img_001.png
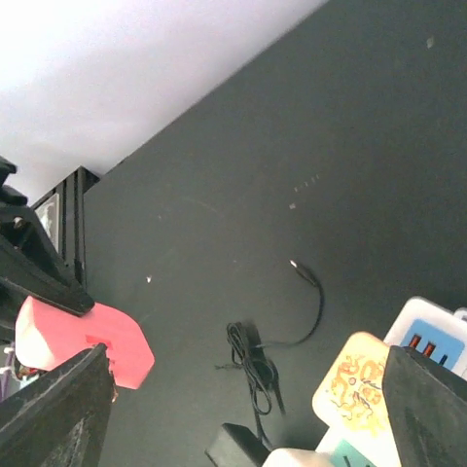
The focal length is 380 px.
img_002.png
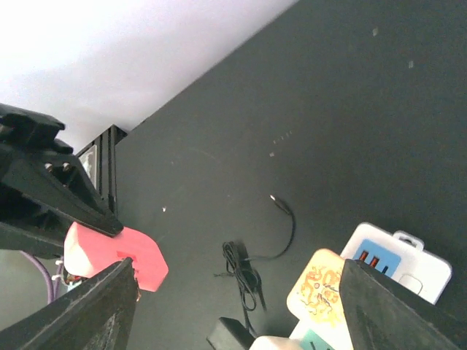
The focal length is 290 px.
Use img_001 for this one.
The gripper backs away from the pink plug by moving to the right.
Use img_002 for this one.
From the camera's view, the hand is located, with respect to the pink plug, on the right.
